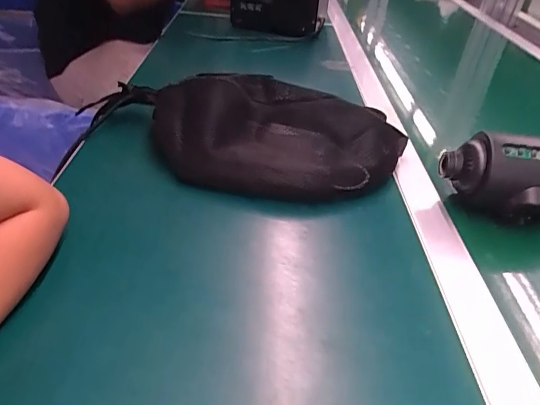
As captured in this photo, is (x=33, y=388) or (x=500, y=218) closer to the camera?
(x=33, y=388)

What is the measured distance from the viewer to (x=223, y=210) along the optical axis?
1.363ft

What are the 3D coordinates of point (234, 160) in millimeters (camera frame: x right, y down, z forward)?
(-35, -42, 433)

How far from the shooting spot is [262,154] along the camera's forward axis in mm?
426

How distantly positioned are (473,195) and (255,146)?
222 mm

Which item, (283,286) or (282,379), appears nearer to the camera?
(282,379)

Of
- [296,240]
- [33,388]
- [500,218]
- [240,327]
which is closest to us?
[33,388]

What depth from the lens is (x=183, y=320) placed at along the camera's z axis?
31.2 cm

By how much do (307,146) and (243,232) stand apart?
129 mm

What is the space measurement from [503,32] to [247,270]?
1119 mm

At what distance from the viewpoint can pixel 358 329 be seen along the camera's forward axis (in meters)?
0.314

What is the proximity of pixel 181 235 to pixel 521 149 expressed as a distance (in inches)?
12.49

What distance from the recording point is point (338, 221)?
409mm

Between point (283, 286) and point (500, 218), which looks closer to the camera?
point (283, 286)

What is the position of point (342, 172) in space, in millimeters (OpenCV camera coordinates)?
(71, -29, 426)

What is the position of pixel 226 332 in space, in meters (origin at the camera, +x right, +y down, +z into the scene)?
(-0.030, 0.090, 0.306)

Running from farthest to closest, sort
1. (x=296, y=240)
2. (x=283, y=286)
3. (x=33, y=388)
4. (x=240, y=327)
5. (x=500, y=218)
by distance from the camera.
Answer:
(x=500, y=218)
(x=296, y=240)
(x=283, y=286)
(x=240, y=327)
(x=33, y=388)

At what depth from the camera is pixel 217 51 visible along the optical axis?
931mm

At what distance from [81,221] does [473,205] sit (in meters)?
0.368

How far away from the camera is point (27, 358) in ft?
0.915

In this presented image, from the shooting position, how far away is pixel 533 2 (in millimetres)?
1515

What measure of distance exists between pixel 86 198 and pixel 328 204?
0.727ft

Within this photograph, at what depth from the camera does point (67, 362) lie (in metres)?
0.280
